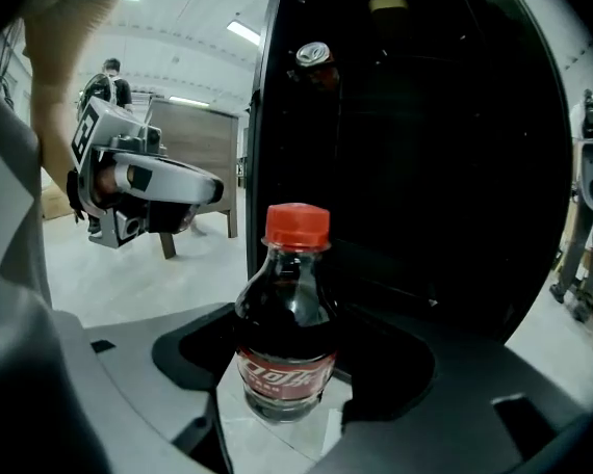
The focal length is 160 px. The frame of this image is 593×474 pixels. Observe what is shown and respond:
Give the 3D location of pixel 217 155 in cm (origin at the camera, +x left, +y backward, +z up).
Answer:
(43.1, -74.3, 44.4)

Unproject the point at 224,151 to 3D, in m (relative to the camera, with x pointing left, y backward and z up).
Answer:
(0.406, -0.762, 0.478)

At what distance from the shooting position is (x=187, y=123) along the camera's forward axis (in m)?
0.548

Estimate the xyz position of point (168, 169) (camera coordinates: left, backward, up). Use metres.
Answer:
(0.102, -0.097, 0.052)

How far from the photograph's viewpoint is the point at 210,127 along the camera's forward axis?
0.646m

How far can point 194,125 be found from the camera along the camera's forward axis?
1.889 ft

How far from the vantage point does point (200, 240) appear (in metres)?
0.904

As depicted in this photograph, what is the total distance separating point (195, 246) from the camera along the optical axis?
82.2cm

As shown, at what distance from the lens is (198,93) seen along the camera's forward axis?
298.4 cm

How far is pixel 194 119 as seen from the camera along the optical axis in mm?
562

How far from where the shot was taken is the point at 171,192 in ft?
0.344

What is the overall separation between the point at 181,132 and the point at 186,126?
0.135 feet

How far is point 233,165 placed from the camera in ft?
2.768
